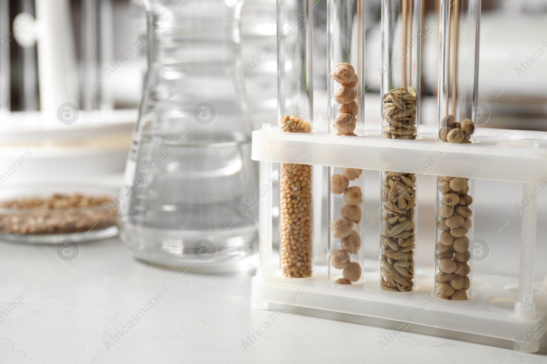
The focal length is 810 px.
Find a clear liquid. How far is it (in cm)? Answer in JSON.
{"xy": [191, 200], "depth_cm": 42.8}
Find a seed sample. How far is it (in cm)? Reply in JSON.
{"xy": [345, 185], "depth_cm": 36.7}
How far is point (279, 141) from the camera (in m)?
0.364
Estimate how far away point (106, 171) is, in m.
0.562
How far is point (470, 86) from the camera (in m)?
0.345
